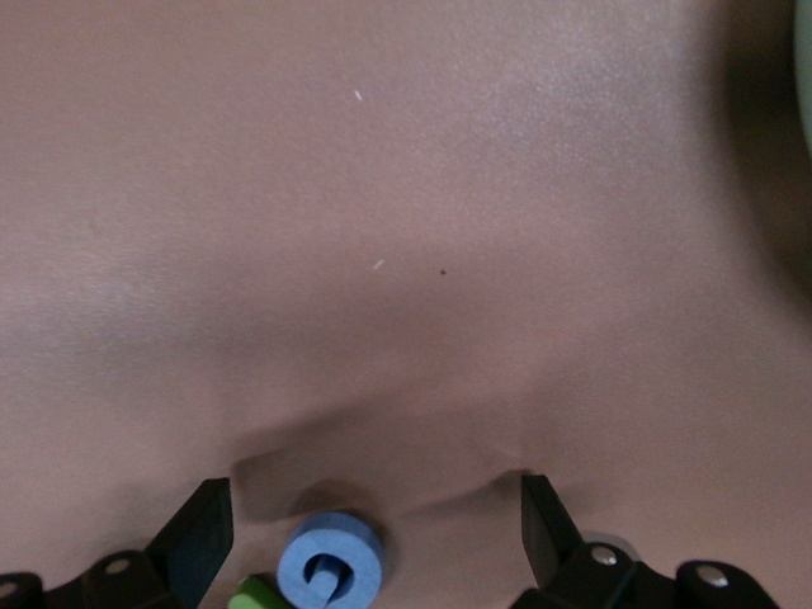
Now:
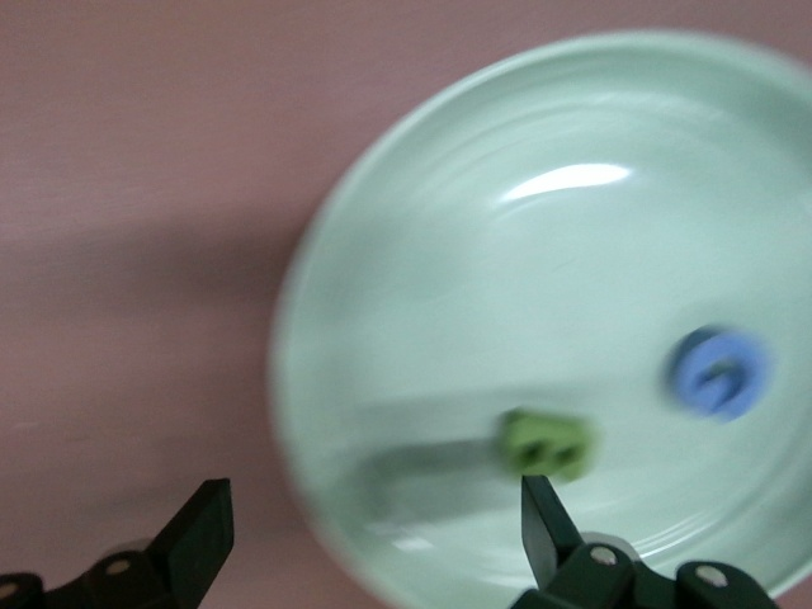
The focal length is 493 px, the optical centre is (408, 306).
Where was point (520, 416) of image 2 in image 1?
out of view
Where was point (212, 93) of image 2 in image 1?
out of view
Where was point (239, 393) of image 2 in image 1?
[649, 162]
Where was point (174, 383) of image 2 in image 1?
[564, 166]
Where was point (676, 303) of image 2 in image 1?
out of view
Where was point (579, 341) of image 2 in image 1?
out of view
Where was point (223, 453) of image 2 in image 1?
[634, 252]
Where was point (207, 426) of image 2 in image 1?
[610, 219]
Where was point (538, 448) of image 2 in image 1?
out of view
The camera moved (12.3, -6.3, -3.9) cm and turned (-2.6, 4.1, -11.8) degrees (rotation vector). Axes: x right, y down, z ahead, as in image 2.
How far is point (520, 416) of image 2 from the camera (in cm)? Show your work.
Match in image 1: out of view, so can't triangulate
Estimated depth ≈ 17.1 cm
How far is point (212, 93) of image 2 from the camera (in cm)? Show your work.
Match in image 1: out of view, so can't triangulate
Estimated depth ≈ 15.3 cm
